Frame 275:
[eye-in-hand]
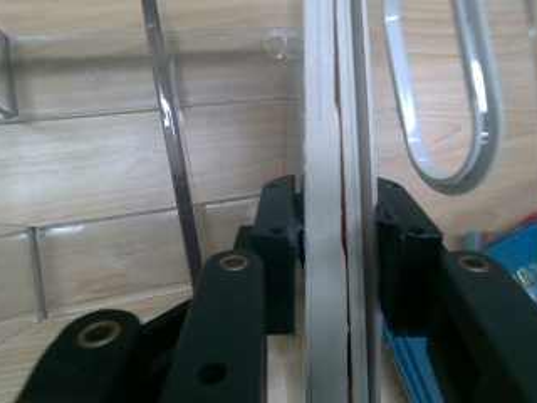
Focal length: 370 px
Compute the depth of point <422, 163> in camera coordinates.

12.0 cm

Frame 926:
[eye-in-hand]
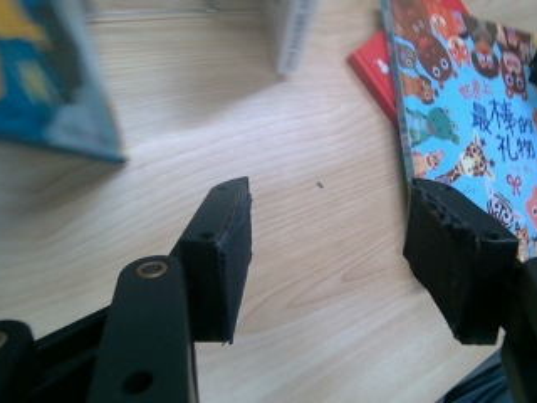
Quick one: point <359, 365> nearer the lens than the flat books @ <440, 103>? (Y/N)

Y

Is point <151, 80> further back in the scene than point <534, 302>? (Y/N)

Y

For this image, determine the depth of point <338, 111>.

29.6 cm

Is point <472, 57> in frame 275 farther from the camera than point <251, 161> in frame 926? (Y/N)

N

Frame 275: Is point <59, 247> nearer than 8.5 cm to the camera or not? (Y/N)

N

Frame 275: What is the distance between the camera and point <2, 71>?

19.6 cm

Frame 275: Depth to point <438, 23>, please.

24.0 cm

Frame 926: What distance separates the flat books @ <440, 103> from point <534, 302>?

29.8 cm

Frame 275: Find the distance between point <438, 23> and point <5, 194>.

27.9 cm

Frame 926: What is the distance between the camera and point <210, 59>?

25.9 cm

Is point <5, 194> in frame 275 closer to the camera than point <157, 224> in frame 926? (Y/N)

Y

